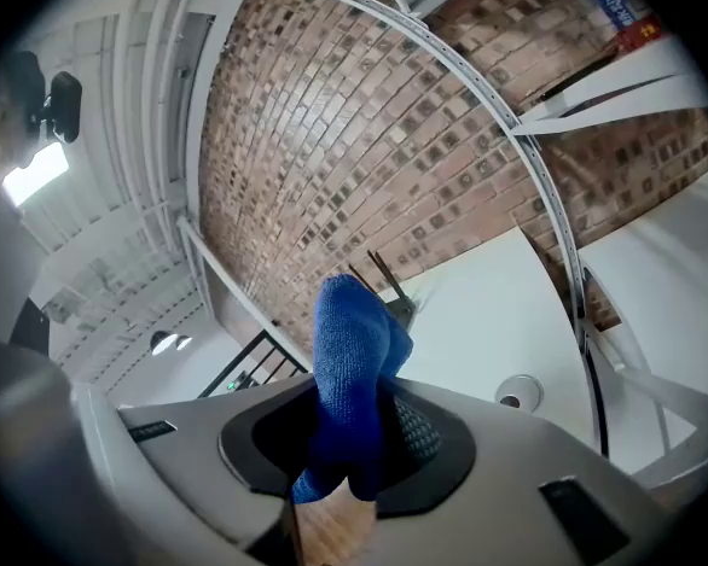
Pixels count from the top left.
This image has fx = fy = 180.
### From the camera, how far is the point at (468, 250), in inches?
Around 23.3 inches.

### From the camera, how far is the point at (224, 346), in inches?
Around 163.1 inches.

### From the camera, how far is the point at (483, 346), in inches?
Around 11.1 inches.

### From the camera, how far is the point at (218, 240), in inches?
Around 65.0 inches.

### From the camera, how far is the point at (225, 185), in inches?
Around 42.0 inches.

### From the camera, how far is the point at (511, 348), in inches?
Around 9.3 inches.

